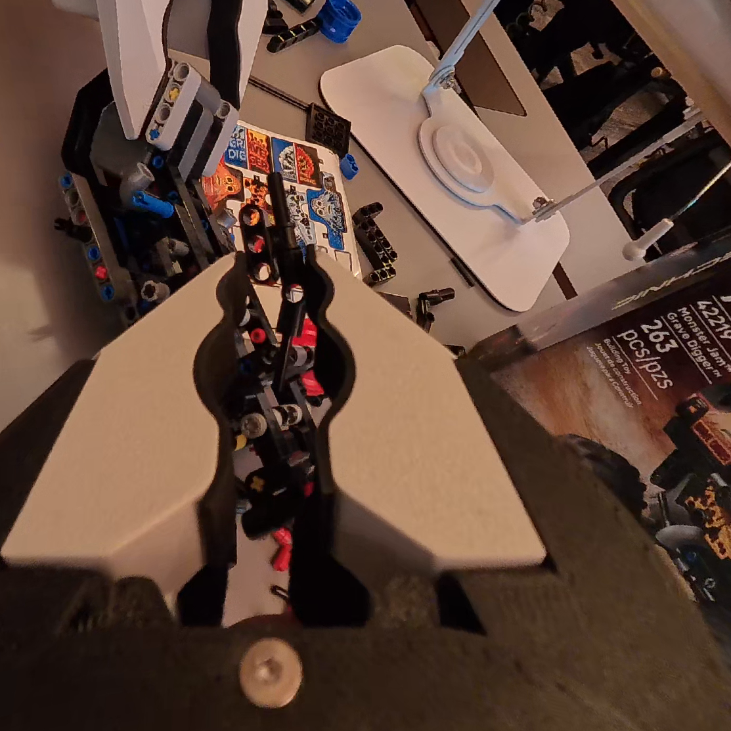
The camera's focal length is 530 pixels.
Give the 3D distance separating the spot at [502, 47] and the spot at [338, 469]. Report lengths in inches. about 26 inches
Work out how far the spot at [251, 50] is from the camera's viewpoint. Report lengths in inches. about 8 inches
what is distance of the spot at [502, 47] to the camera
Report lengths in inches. about 23 inches
